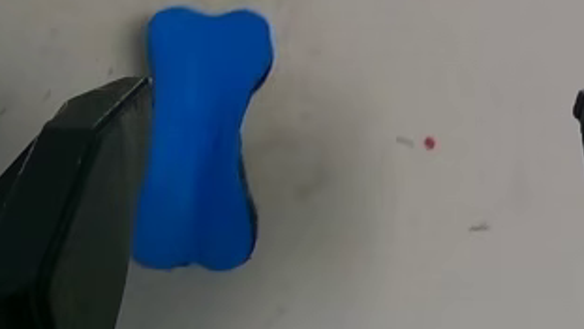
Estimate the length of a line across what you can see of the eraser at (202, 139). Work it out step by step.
Physical size ~ 6.2 cm
Edge pixels: (194, 264), (212, 14)
Size in the image = sqrt((212 - 194)**2 + (264 - 14)**2) = 251 px
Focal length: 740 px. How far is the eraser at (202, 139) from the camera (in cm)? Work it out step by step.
Depth = focal length * physical size / size in the image = 740 * 6.2 / 251 = 18.3 cm
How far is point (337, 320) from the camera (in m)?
0.176
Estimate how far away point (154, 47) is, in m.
0.187
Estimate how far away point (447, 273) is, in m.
0.180
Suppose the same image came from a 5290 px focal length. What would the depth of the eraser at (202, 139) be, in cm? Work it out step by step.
Depth = focal length * physical size / size in the image = 5290 * 6.2 / 251 = 130.7 cm
